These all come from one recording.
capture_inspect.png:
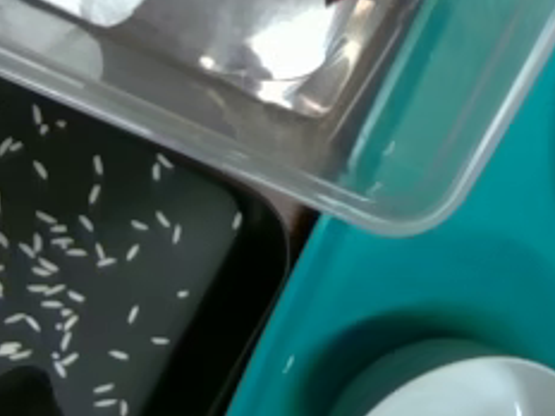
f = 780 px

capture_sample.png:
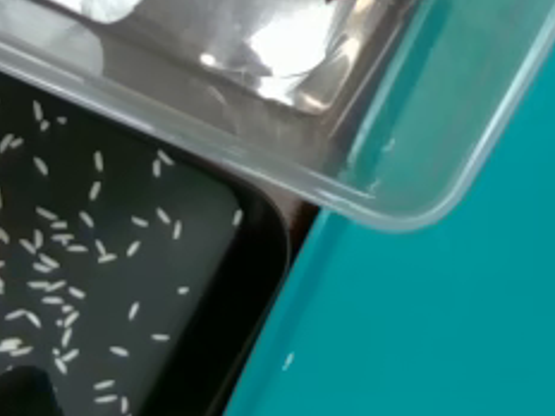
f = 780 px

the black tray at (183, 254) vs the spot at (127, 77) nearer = spot at (127, 77)
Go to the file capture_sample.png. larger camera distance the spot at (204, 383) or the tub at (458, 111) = spot at (204, 383)
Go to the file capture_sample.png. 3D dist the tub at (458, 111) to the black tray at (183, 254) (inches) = 4.9
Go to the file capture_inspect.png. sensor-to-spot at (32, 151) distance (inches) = 10.9
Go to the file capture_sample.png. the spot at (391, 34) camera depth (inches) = 10.9
